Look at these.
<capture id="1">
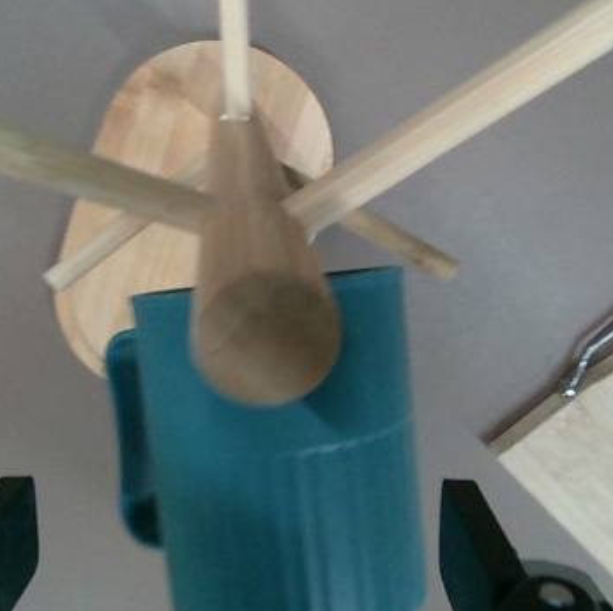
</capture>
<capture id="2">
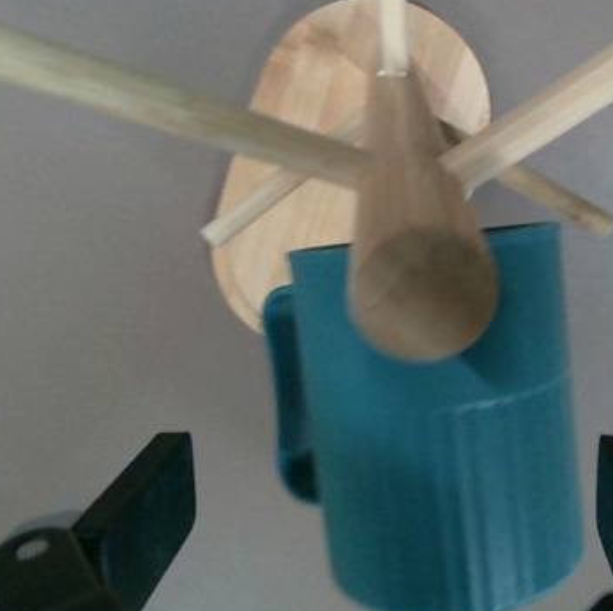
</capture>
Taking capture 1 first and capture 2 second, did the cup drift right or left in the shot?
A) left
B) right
B) right
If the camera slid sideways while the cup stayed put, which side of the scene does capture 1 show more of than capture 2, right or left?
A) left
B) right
B) right
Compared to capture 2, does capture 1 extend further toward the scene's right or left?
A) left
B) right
B) right
